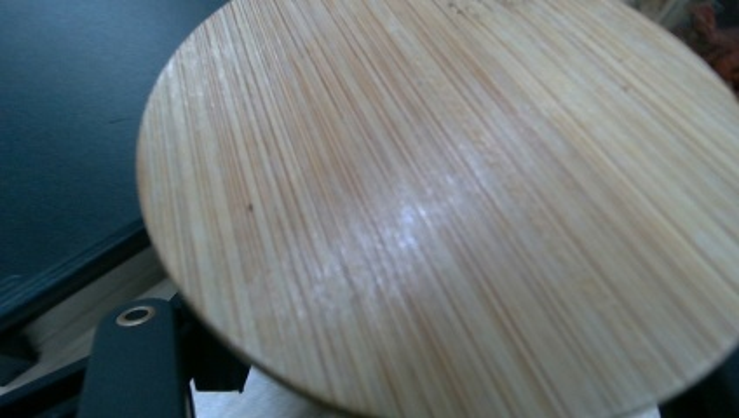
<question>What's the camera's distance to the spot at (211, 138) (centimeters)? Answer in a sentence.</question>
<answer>The depth is 7.6 cm.</answer>
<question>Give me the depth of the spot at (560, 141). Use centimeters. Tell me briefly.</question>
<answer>Roughly 7.0 cm from the viewpoint.</answer>
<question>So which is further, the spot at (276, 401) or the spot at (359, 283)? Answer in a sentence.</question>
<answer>The spot at (276, 401) is further away.</answer>
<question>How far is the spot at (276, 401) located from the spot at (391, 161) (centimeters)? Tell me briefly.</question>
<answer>Looks like 8.1 cm.</answer>
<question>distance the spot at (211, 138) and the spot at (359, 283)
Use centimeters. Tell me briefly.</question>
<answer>Best guess: 4.2 cm.</answer>
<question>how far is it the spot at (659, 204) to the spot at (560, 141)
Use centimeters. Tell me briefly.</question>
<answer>1.9 cm or so.</answer>
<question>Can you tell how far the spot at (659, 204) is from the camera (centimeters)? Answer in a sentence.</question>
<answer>I'd estimate 6.4 cm.</answer>
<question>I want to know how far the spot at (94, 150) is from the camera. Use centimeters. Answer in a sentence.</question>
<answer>It's roughly 14.7 cm from the lens.</answer>
